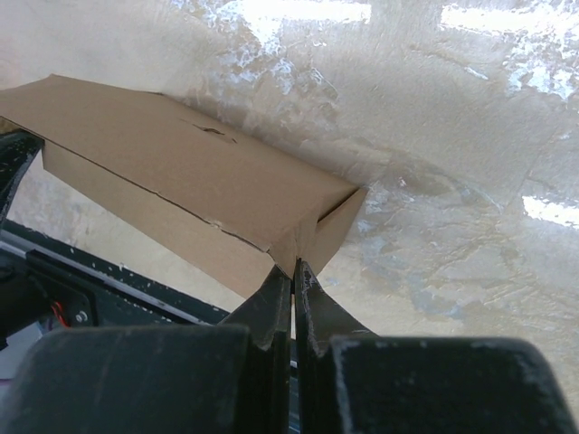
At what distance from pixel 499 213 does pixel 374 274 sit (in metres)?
0.09

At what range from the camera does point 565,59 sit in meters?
0.17

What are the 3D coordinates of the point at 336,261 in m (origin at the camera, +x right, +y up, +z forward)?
(0.030, -0.029, 0.265)

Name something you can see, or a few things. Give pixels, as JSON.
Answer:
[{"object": "paper box", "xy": [182, 173]}]

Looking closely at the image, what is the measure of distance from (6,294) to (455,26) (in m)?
0.52

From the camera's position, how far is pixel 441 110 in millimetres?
199

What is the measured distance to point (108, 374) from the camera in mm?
31

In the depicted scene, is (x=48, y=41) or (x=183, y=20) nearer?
(x=183, y=20)

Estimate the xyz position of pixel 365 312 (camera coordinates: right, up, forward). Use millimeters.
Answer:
(53, -68, 270)

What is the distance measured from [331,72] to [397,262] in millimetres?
131

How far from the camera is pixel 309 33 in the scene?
0.21 m

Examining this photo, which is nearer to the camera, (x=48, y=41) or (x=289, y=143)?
(x=289, y=143)

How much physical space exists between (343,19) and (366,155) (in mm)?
80

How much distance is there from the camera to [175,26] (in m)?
0.25

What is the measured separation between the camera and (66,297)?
17.38 inches

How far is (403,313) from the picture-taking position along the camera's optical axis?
0.26 metres

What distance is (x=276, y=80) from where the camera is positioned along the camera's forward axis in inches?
9.27

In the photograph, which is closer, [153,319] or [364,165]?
[364,165]
